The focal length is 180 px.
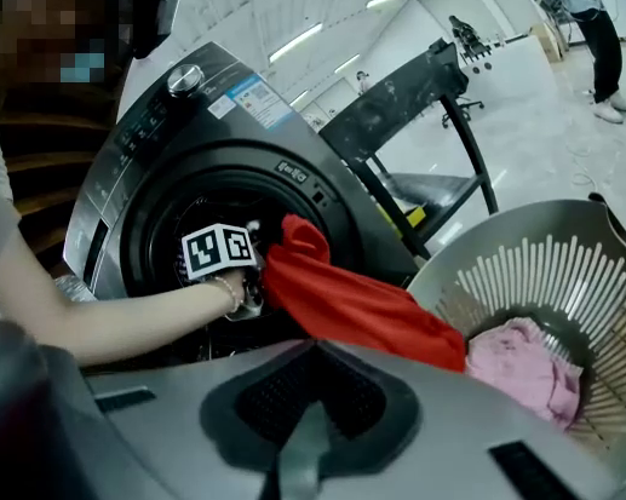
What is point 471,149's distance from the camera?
50.9 centimetres

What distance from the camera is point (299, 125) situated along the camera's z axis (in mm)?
286

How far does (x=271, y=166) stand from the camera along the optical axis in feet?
0.98

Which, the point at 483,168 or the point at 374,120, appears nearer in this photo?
the point at 374,120

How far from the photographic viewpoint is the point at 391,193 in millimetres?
999

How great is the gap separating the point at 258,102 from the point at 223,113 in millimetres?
62

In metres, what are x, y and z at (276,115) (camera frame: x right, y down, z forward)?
(-0.064, -0.231, 0.270)

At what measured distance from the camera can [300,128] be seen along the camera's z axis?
288 millimetres

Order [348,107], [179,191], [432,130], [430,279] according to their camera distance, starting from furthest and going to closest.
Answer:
[432,130] > [348,107] > [179,191] > [430,279]

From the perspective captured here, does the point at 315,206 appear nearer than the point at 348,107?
Yes

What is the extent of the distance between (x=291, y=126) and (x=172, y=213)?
0.26m

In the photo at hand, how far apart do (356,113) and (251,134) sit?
0.32 meters

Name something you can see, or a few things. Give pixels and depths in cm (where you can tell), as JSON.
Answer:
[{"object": "pink garment", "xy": [523, 363]}, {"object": "red garment", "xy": [354, 303]}, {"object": "black metal stand", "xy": [414, 97], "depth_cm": 40.3}]

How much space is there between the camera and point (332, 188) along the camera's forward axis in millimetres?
333

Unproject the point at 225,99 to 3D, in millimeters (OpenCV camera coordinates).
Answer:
(-149, -252, 241)

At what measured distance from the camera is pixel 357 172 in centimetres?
50.2

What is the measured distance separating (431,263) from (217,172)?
37.0 cm

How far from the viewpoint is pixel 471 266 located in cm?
23.8
